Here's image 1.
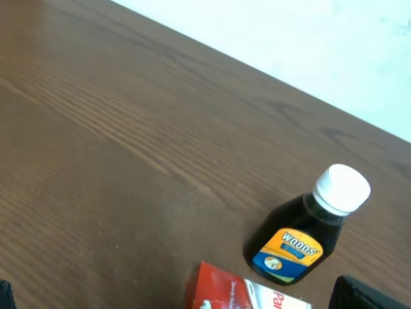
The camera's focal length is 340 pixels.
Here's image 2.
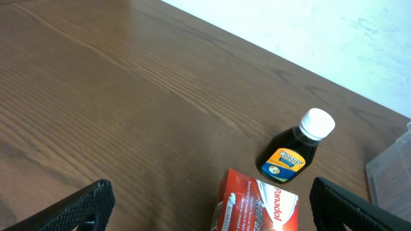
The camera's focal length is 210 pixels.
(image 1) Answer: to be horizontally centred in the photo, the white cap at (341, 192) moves left.
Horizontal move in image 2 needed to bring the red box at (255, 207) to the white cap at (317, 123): right.
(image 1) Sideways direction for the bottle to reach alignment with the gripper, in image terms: left.
